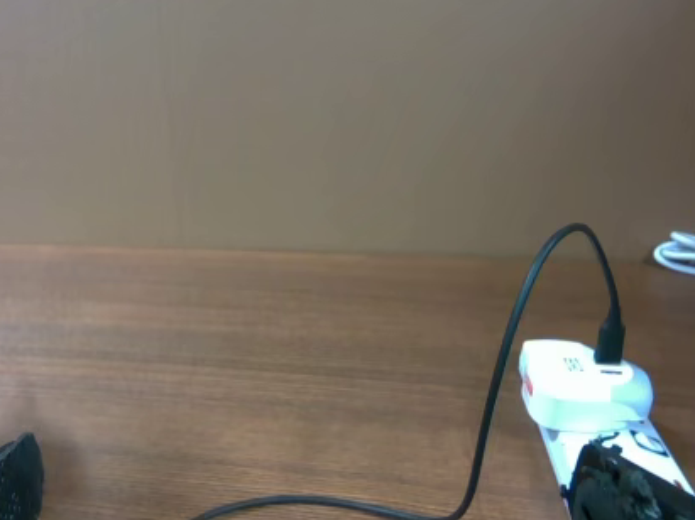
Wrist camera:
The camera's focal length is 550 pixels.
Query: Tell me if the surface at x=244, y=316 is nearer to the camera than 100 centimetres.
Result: Yes.
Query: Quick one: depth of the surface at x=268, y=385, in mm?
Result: 413 millimetres.
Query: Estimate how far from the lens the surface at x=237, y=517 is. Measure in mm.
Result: 303 millimetres.
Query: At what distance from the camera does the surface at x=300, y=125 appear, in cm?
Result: 58.5 centimetres.
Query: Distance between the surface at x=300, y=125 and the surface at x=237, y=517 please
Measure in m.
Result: 0.404 metres.
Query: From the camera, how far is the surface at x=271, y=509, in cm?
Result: 30.9 centimetres.
